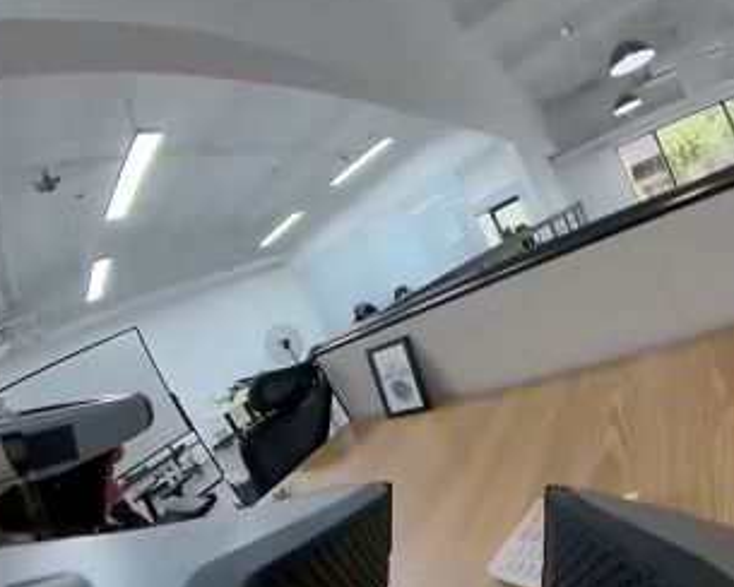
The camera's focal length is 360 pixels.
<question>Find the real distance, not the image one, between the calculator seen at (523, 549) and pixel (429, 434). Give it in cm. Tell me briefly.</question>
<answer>The distance of the calculator seen at (523, 549) from pixel (429, 434) is about 45.2 cm.</answer>
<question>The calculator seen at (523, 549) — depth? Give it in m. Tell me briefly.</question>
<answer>The camera sees the calculator seen at (523, 549) at a depth of 0.318 m.</answer>
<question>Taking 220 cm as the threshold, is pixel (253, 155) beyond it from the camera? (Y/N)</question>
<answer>Y</answer>
